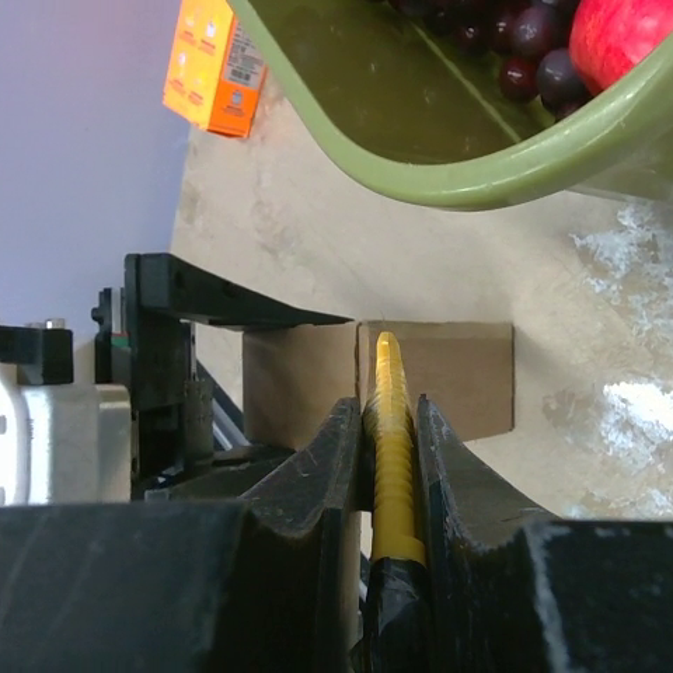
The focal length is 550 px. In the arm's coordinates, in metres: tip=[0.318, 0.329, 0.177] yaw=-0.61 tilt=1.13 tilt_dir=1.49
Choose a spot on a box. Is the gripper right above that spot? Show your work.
Box: pixel (302, 370)
Spot straight below the gripper: (639, 387)
Offset right in the image ≈ -0.111 m
Offset up in the image ≈ 0.008 m
Image right, in the arm's axes = (cos(yaw), sin(yaw)) = (cos(-0.61), sin(-0.61)) = (0.820, -0.573)
Image up, in the arm's axes = (-sin(yaw), cos(yaw)) = (0.573, 0.820)
Move = offset right · image right + offset up · image up = -0.111 · (0.820, -0.573) + 0.008 · (0.573, 0.820) = (-0.086, 0.070) m
Goal = tip + move = (0.318, 0.329) + (-0.086, 0.070) = (0.232, 0.399) m
Length of the move = √((-0.086)² + 0.070²) = 0.111 m
Lined up (within 0.02 m)? 0.111 ≥ 0.02, so no
